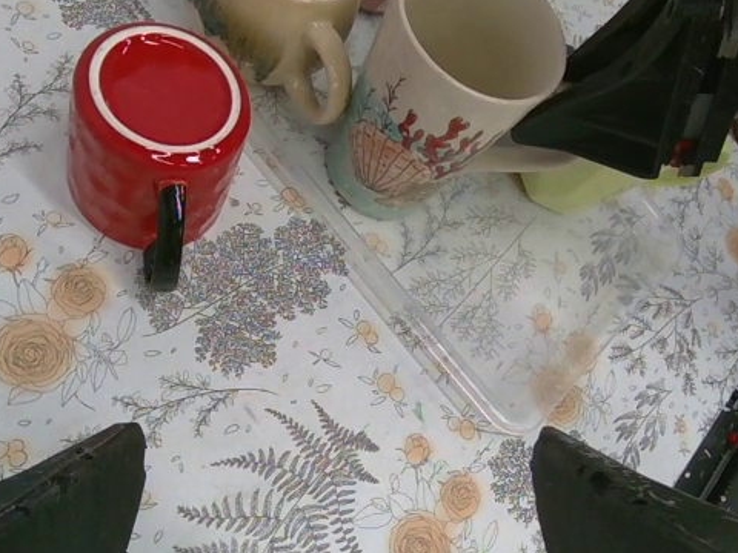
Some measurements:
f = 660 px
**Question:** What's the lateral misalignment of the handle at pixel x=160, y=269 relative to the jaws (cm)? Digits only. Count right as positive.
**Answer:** -8.8

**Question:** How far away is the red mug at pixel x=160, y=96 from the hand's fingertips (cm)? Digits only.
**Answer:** 22.7

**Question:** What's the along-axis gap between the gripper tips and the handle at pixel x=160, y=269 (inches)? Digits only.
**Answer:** 6.4

